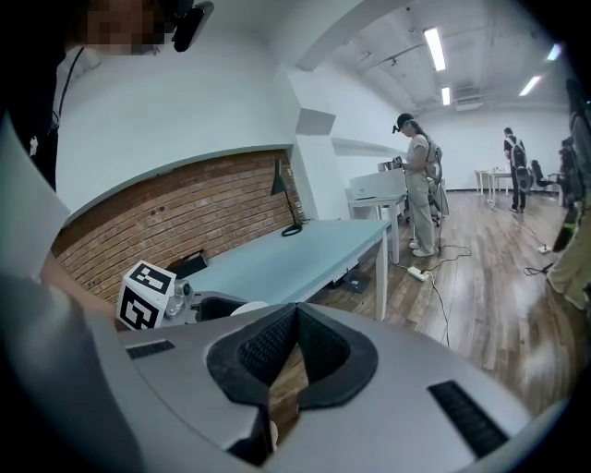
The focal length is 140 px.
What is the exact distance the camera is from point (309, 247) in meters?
0.62

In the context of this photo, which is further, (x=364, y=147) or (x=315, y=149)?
(x=364, y=147)

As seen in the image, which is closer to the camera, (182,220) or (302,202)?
(182,220)

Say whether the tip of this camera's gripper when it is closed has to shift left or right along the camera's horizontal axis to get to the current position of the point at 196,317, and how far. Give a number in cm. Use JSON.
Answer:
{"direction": "left", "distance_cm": 13.3}

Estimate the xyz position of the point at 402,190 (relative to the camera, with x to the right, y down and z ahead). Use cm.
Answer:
(98.0, -41.5, 108.1)

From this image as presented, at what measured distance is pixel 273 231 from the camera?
1169 millimetres

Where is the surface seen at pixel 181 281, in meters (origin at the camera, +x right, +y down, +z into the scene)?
(-0.171, 0.068, 0.164)

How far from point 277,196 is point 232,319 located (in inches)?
46.19

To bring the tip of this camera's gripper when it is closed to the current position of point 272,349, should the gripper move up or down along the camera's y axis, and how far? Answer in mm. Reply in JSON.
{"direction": "down", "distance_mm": 18}

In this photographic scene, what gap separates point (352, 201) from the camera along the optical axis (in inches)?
62.10

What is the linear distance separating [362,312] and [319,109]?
1.71 metres

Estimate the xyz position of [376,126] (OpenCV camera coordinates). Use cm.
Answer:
(134.3, -185.7, 180.3)

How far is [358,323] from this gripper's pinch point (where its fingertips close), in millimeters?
57

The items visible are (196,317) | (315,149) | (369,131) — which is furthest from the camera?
(369,131)

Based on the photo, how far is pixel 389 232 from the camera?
222.6cm

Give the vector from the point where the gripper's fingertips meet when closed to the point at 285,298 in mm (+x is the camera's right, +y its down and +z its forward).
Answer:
(-23, 111, 229)

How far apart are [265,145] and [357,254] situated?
0.99 meters

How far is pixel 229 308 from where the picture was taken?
0.712ft

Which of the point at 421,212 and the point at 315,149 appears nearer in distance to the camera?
the point at 315,149

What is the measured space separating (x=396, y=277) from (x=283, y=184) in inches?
54.56

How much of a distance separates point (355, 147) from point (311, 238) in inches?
70.46

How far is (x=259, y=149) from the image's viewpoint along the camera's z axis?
37.92 inches

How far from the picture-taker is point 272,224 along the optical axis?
1168 millimetres

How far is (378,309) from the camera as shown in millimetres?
829

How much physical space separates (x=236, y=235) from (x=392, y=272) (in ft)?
5.17

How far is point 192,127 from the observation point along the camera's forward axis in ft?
2.09

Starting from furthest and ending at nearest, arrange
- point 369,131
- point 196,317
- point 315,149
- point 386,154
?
1. point 386,154
2. point 369,131
3. point 315,149
4. point 196,317
